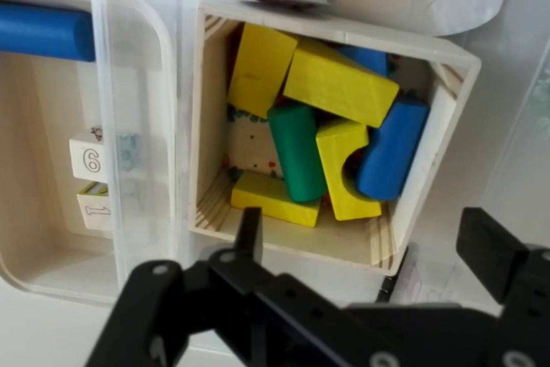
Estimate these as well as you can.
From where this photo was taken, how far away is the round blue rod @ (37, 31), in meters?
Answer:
0.224 meters.
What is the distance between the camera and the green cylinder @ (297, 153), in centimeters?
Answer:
23.0 centimeters.
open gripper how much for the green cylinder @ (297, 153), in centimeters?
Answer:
2.5 centimeters.
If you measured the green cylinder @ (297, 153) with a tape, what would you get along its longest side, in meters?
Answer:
0.064 meters.
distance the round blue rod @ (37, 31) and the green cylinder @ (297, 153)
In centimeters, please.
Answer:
17.2 centimeters.
